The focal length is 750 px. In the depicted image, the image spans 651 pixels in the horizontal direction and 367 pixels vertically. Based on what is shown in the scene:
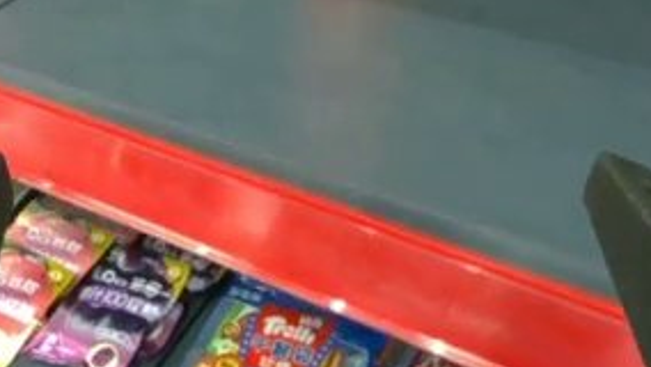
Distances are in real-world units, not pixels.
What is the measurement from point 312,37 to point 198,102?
0.078 metres

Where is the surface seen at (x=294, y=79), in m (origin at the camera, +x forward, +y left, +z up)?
(0.339, 0.015, 0.046)

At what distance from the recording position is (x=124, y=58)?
343 millimetres

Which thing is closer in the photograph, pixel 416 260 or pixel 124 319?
pixel 416 260

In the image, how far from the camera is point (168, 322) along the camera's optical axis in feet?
2.434

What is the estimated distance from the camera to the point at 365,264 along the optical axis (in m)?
0.279

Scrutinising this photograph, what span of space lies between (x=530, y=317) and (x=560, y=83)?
0.428 ft

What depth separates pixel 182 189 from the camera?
11.86 inches

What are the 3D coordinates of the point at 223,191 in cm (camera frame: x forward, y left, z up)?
(29.4, 4.1, -0.4)

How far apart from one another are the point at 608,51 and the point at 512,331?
0.564ft

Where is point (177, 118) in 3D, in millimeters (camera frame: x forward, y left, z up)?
(307, 62, 27)

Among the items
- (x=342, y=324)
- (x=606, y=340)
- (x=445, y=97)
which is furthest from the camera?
(x=342, y=324)

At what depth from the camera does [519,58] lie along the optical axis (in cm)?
36.5

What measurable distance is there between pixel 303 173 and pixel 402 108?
0.207 feet

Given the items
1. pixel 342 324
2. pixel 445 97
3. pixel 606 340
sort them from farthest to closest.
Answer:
pixel 342 324
pixel 445 97
pixel 606 340

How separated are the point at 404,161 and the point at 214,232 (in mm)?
81

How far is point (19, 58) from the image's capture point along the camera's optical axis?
33.6cm

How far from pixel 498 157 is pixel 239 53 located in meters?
0.128

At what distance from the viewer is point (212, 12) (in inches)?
15.04

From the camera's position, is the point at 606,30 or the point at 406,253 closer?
the point at 406,253

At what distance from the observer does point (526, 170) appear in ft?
0.983

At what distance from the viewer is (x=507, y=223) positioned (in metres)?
0.275

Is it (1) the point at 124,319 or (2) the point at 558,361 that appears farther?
(1) the point at 124,319
